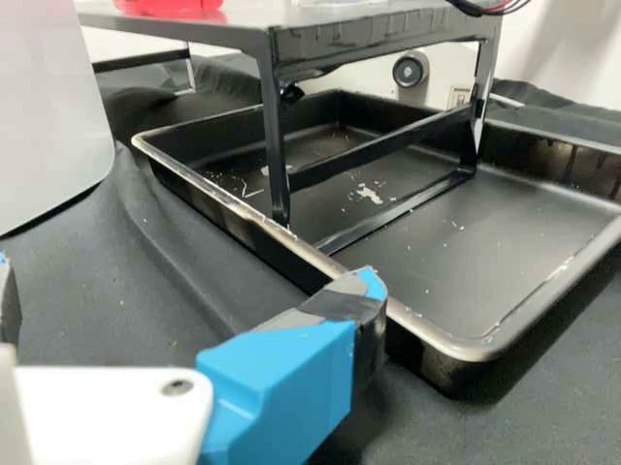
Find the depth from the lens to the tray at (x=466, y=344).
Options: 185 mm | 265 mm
185 mm
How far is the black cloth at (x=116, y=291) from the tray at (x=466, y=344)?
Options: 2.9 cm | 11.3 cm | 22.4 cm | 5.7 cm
22.4 cm
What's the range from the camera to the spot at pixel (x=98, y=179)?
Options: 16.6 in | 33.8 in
16.6 in
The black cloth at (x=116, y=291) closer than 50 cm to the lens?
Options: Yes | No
Yes
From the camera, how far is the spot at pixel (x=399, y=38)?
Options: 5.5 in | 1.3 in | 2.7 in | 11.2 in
11.2 in
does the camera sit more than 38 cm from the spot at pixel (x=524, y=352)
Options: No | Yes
No
